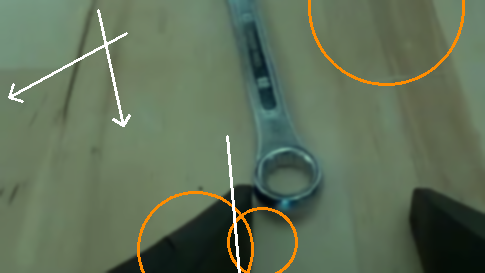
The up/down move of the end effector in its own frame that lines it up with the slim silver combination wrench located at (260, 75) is 1.2 in up.
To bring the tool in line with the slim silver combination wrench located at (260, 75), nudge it left.
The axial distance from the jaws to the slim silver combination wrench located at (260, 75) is 1.3 in.
